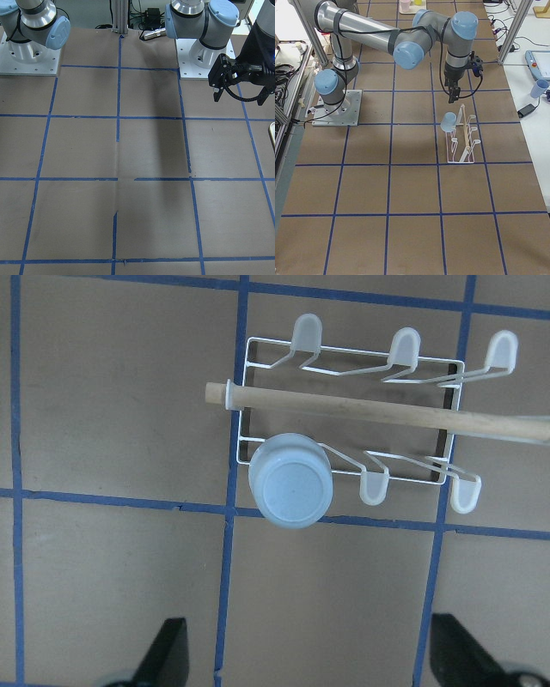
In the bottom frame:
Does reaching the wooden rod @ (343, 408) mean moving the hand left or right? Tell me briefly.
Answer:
In the photo, the wooden rod @ (343, 408) is found to the right of the gripper.
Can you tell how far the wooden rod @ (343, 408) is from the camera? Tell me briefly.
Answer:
The camera sees the wooden rod @ (343, 408) at a depth of 26.2 centimetres.
